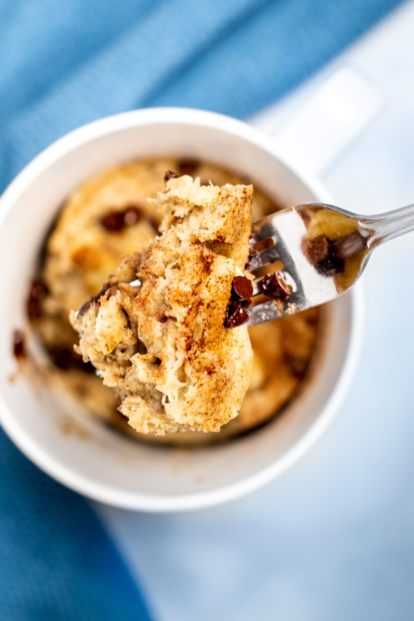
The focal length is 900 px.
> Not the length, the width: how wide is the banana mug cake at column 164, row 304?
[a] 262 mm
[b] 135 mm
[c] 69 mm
[c]
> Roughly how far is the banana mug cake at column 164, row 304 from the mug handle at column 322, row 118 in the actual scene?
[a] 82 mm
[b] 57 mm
[a]
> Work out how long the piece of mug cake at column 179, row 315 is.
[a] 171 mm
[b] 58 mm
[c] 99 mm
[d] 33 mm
[b]
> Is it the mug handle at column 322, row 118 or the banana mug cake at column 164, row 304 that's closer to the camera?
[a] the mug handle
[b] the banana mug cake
[b]
